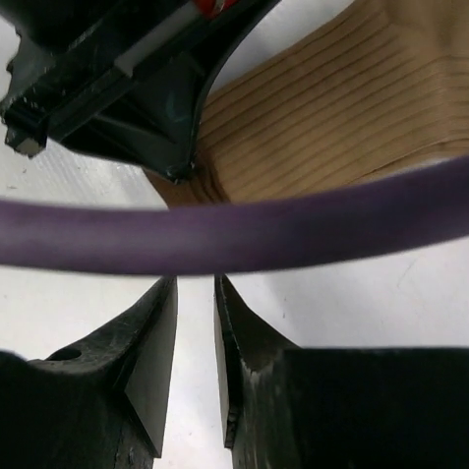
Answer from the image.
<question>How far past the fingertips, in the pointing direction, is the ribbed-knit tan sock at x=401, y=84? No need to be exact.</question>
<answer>10cm</answer>
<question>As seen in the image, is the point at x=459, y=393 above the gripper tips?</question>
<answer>no</answer>
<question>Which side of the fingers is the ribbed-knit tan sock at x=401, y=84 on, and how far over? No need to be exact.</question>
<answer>right: 10cm</answer>
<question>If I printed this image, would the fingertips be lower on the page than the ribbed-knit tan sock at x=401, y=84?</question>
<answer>yes</answer>
